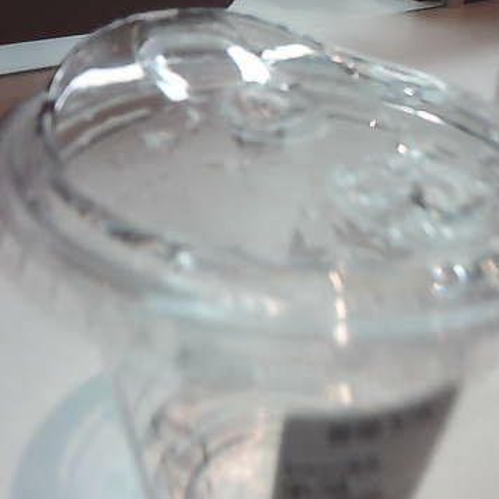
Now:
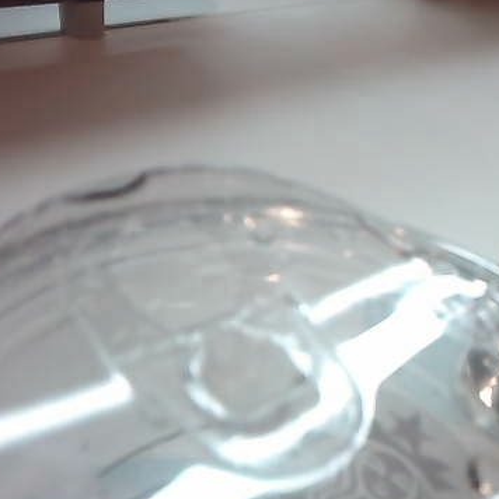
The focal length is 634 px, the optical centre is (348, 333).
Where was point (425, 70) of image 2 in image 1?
[413, 73]
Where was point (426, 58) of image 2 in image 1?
[414, 63]
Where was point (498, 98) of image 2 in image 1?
[481, 90]
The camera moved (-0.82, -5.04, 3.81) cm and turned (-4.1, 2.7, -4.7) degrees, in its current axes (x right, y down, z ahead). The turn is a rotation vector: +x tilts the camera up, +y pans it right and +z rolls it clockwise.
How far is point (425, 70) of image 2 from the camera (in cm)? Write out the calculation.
Match in image 1: (413, 73)
Lens distortion: small
Without the rotation = (413, 73) rotated by (4.1, -2.7, 4.7) degrees = (408, 25)
Shift in y = 25 − 70 = -45 px
Pixels from centre = 25 − 333 = -308 px
Depth = (focal length × move down − pixels from centre × move ahead) ÷ shift = (634 × (-5.04) − (-308) × 3.81) ÷ (-45) = (-3195.36 − (-1173.48)) ÷ (-45) = -2021.88 ÷ (-45) = 44.9 cm
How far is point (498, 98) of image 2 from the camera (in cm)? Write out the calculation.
Match in image 1: (481, 90)
Lens distortion: small
Without the rotation = (481, 90) rotated by (4.1, -2.7, 4.7) degrees = (475, 50)
Shift in y = 50 − 98 = -48 px
Pixels from centre = 50 − 333 = -283 px
Depth = (focal length × move down − pixels from centre × move ahead) ÷ shift = (634 × (-5.04) − (-283) × 3.81) ÷ (-48) = (-3195.36 − (-1078.23)) ÷ (-48) = -2117.13 ÷ (-48) = 44.1 cm
